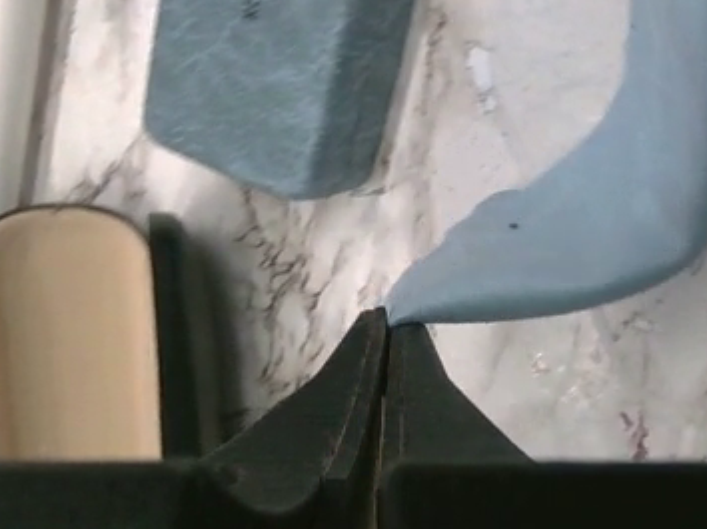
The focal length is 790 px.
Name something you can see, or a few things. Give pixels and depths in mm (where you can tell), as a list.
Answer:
- light blue cloth [644, 140]
- black oval case [62, 330]: 294 mm

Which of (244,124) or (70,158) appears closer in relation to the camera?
(244,124)

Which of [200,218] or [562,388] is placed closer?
[562,388]

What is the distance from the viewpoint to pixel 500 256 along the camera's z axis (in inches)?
5.44

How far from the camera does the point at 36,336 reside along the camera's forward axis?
0.293 metres

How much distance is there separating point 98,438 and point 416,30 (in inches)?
7.57

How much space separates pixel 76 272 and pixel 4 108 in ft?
0.223

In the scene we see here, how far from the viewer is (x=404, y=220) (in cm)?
23.9

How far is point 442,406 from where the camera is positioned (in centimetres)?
9.7

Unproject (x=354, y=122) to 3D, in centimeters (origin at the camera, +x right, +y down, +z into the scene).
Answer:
(0.1, -4.0, 22.0)

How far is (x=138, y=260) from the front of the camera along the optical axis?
0.293 m

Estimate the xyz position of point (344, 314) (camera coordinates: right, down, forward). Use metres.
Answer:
(-0.002, 0.016, 0.257)

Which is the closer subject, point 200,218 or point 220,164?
point 220,164

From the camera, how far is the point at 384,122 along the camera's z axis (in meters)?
0.235

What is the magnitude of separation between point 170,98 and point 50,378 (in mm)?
124

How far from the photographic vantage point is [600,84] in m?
0.201

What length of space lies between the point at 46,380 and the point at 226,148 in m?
0.128

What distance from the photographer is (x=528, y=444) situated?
9.08 inches
